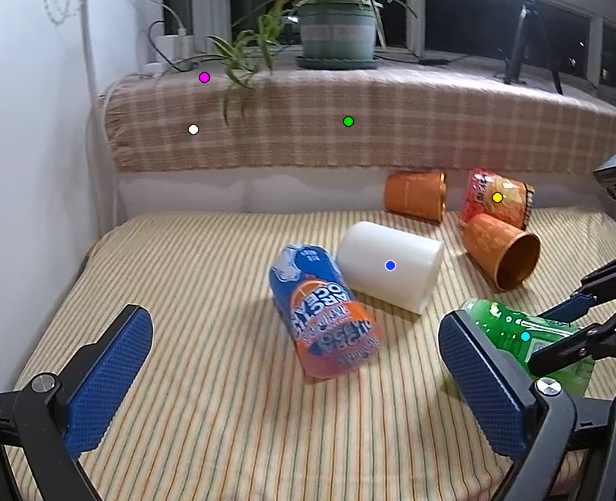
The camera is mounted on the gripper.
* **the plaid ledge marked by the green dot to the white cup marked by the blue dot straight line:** 238 mm
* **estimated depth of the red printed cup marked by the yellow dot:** 401 mm
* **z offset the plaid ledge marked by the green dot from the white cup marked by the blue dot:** 141 mm
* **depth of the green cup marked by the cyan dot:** 204 mm
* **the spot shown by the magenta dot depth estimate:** 458 mm
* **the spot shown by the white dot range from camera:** 458 mm
